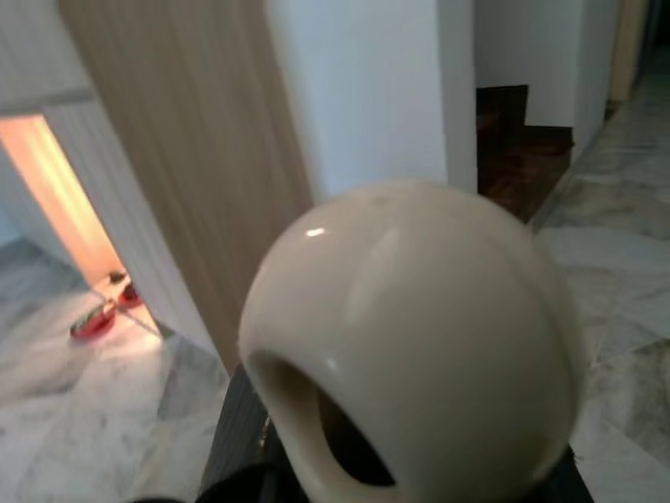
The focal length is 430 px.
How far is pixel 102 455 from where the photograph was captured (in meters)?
1.021

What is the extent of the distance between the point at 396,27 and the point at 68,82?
25.84 inches

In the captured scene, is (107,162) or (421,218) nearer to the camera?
(421,218)

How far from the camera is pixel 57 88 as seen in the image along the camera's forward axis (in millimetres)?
884

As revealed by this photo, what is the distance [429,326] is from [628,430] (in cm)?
104.1

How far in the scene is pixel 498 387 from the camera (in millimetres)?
53

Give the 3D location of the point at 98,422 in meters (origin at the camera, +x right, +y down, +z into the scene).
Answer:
(-0.629, 0.454, 1.114)

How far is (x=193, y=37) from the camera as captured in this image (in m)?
0.872

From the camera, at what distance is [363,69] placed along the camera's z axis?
90.1 centimetres

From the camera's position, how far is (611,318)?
3.548ft

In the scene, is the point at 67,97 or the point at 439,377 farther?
the point at 67,97

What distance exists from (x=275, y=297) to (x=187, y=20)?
3.200 feet

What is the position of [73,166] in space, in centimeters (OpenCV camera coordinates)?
(-67.0, -21.5, 107.4)

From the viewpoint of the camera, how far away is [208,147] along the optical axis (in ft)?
3.076

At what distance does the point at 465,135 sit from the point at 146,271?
34.44 inches

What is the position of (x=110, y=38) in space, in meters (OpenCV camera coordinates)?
(-0.418, -0.391, 0.779)

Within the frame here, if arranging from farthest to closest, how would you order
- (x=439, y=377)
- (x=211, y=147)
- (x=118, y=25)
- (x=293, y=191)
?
(x=293, y=191) → (x=211, y=147) → (x=118, y=25) → (x=439, y=377)

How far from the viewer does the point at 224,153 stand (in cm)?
96.9

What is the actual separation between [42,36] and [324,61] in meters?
0.554

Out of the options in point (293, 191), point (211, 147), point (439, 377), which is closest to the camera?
point (439, 377)

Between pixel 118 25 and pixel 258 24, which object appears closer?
pixel 118 25

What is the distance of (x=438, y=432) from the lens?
52 mm
